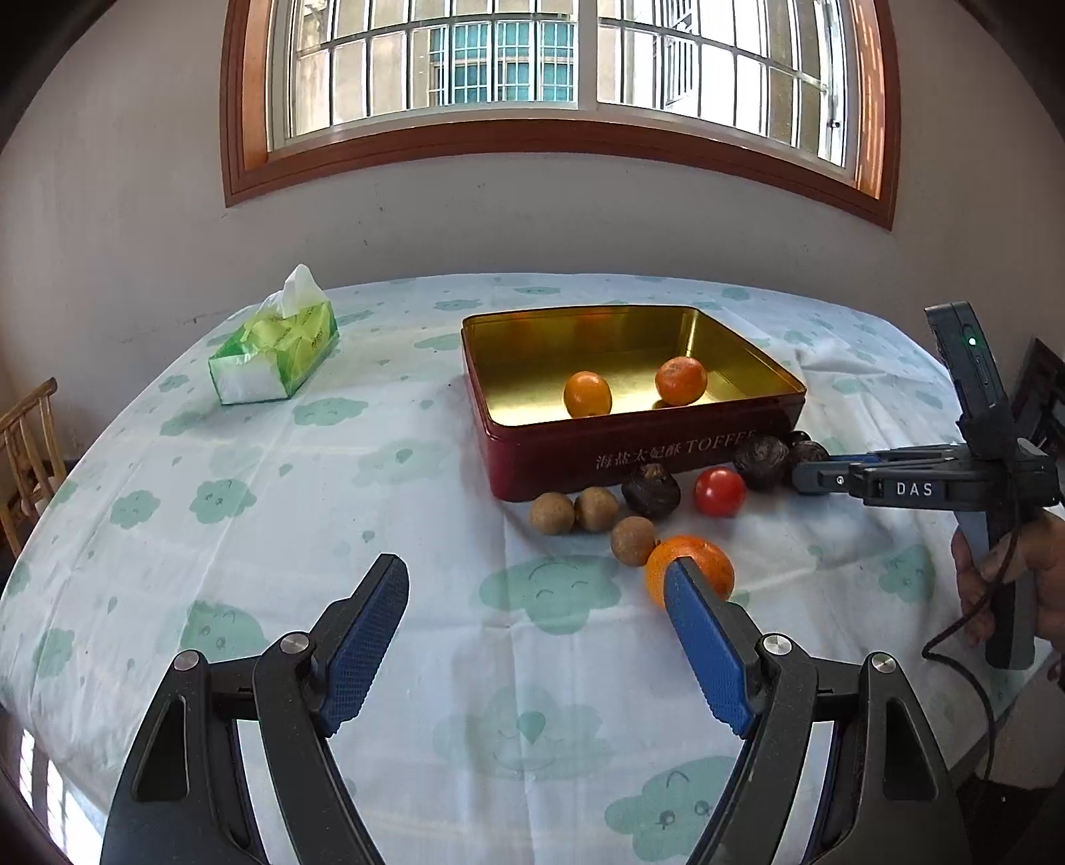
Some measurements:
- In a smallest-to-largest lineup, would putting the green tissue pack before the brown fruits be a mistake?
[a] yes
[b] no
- [a]
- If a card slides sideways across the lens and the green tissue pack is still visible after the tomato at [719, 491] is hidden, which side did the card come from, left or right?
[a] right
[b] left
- [a]
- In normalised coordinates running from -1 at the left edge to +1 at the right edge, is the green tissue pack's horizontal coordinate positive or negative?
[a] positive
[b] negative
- [b]
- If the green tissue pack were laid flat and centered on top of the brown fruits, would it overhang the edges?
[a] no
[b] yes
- [b]
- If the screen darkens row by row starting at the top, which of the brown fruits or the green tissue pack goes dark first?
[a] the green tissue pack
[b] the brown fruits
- [a]
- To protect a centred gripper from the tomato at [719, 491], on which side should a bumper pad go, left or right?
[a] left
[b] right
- [b]
